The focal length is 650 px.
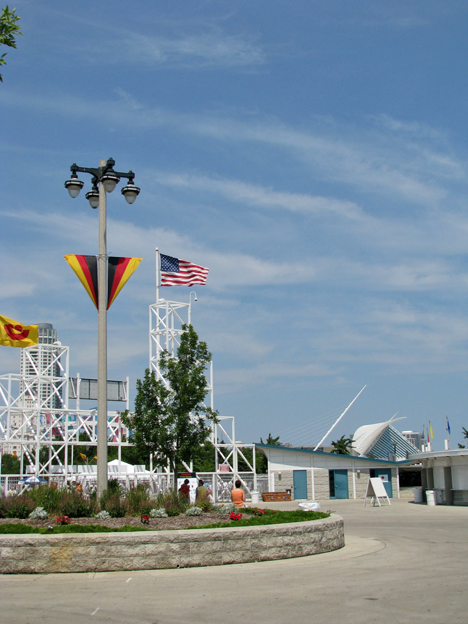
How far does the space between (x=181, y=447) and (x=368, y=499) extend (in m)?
20.1

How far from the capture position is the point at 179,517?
13.4 m

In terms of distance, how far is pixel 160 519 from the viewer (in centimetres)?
1320

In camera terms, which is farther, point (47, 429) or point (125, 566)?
point (47, 429)

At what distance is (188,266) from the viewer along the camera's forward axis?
35.7 meters

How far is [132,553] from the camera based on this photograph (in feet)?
35.8

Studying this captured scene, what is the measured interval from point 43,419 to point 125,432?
8.72 metres

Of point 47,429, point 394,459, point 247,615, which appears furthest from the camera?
point 394,459

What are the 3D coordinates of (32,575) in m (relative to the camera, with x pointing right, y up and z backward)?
(-3.27, -4.27, -10.56)

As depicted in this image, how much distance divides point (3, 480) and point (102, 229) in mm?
35913

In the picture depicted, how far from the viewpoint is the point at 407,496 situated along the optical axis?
42688 millimetres

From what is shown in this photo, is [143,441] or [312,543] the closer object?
[312,543]

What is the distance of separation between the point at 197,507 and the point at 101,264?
5725mm

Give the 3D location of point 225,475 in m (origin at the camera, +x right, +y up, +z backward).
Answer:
(-0.55, -10.18, -40.56)

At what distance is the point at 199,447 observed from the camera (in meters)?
23.1

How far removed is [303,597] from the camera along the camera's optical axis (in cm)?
865

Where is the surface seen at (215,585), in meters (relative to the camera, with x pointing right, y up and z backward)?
(-0.27, -4.02, -9.56)

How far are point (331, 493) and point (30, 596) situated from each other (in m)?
34.1

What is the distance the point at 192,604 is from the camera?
27.2 feet

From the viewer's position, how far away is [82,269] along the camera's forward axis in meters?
14.5

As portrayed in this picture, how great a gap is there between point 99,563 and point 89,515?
2.27 m

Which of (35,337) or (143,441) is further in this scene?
(35,337)

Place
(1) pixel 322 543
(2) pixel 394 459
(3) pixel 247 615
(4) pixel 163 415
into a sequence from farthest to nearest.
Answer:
(2) pixel 394 459 > (4) pixel 163 415 > (1) pixel 322 543 > (3) pixel 247 615
